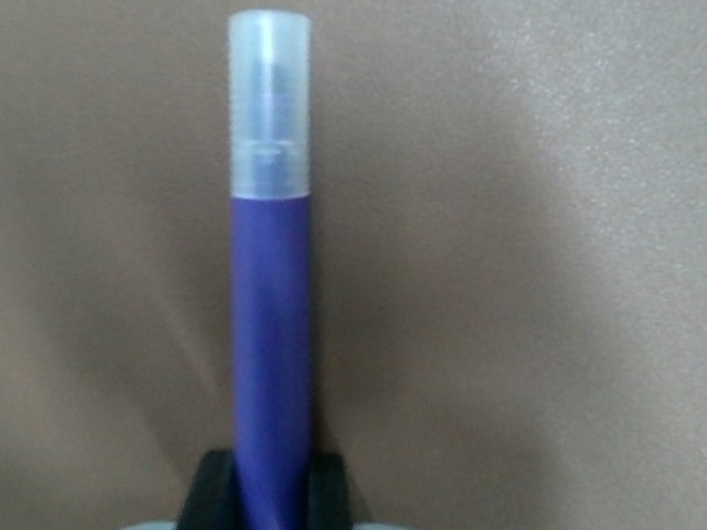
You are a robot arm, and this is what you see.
Depth estimate for the purple pen at <273, 326>, please. (Unit: cm)
Answer:
approximately 14.3cm
How far is point <585, 57> from me, looking through this camera in cm?
Answer:
approximately 13.8cm
Need depth of point <68, 77> from the camera. (Unit: cm)
Answer:
approximately 15.0cm
In three-dimensional space, how far apart are point <179, 49> and the purple pen at <273, 326> in cm?
Answer:
approximately 6.0cm
How far off is point <179, 49> from whoever took this picture in cm?
Answer:
approximately 14.6cm
